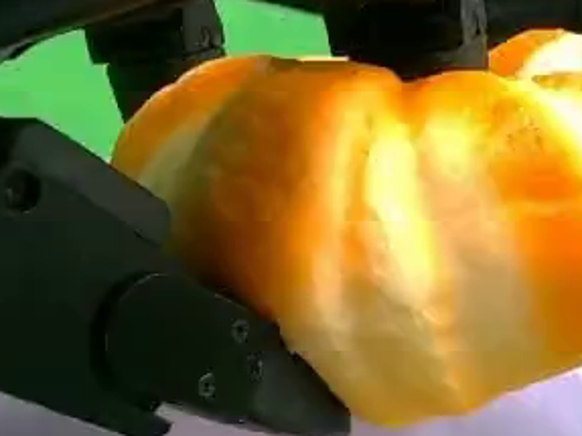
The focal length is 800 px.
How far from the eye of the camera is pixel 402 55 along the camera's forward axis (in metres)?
0.142

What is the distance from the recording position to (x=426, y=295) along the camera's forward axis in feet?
0.357

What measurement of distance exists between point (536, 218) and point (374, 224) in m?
0.023

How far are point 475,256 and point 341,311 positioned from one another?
0.065 ft

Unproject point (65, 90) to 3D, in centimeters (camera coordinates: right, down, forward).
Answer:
(-8.6, -5.0, 31.1)

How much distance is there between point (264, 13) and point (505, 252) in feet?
1.164

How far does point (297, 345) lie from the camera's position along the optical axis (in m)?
0.113

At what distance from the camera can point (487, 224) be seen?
0.358ft

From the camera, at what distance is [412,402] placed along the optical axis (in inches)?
4.60

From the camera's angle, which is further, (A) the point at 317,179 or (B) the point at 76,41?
(B) the point at 76,41

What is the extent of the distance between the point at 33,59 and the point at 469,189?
0.850 feet

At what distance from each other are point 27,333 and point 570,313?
71 millimetres

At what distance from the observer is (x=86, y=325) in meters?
0.092

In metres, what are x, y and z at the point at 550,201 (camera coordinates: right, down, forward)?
(0.036, -0.002, 0.109)

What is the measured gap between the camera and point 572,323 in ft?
0.364

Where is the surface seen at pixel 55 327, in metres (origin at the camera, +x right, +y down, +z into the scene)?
(-0.025, 0.012, 0.089)

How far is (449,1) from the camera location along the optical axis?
135mm

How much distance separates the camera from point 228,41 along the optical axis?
390mm
